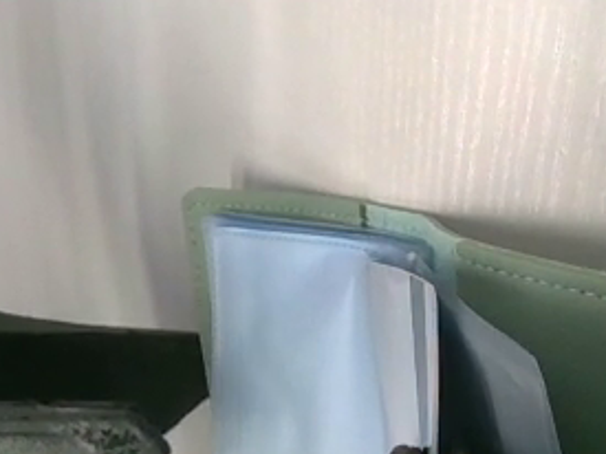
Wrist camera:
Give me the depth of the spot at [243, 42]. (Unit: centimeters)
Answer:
21.1
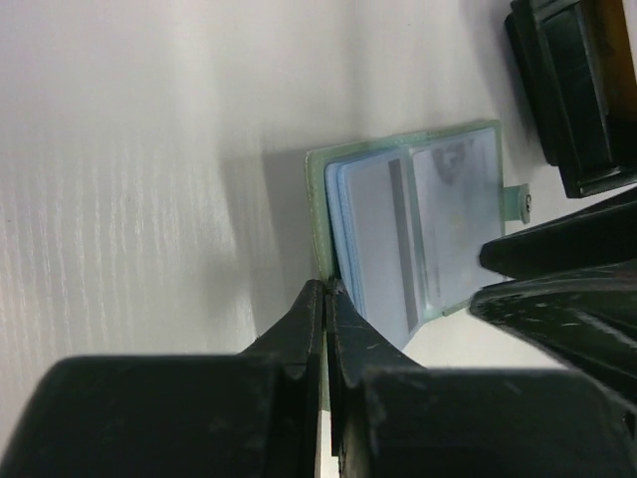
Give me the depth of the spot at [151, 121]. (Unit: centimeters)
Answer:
14.0
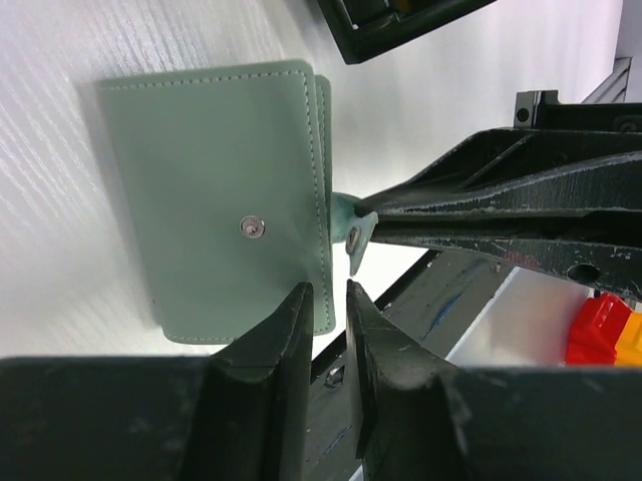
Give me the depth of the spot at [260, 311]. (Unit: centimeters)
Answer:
15.9
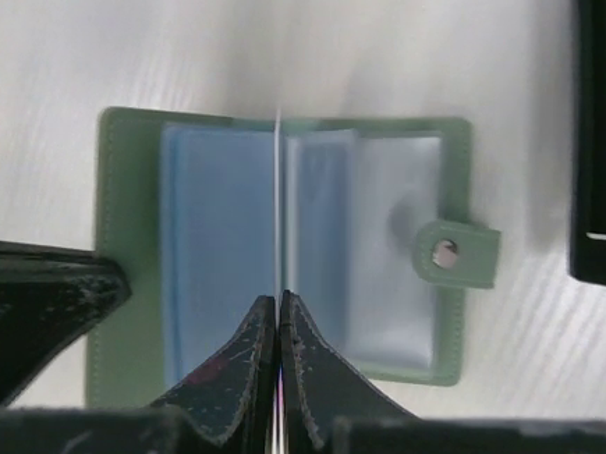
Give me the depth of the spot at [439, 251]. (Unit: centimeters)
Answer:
20.8
